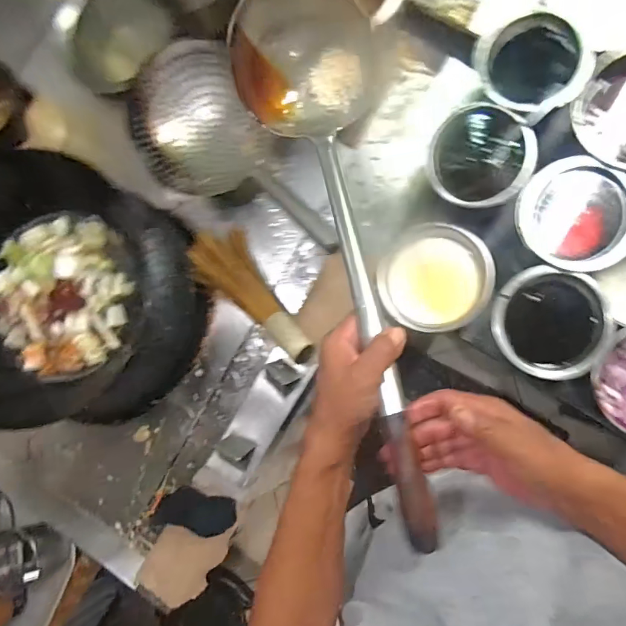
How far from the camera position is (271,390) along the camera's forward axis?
739 mm

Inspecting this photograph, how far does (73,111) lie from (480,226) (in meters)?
0.84

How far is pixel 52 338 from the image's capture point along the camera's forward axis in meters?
0.80

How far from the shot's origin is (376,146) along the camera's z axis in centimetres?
81.0

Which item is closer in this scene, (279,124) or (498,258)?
(279,124)

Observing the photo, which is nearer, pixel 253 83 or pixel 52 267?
pixel 253 83

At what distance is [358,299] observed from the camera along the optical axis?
15.17 inches

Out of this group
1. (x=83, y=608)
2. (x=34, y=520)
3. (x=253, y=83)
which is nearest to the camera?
(x=253, y=83)

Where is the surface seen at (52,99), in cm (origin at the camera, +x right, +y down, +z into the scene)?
(-48.1, -39.7, 95.1)

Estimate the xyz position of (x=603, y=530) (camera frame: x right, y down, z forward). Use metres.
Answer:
(0.244, 0.183, 0.304)

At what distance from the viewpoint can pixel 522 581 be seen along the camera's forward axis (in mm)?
258

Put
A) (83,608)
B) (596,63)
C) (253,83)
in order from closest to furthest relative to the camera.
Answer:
(253,83) → (596,63) → (83,608)

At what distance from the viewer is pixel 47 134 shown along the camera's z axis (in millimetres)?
949

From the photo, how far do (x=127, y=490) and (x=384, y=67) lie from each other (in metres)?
0.91

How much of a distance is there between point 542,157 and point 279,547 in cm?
71.2

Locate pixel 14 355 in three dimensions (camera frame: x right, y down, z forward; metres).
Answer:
(-0.489, 0.081, 0.798)

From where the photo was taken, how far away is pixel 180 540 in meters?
0.78

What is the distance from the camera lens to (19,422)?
80.0 cm

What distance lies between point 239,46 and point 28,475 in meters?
0.89

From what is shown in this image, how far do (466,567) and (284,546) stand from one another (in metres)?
0.17

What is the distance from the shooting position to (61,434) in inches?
34.08

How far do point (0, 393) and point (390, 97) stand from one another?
0.84 metres
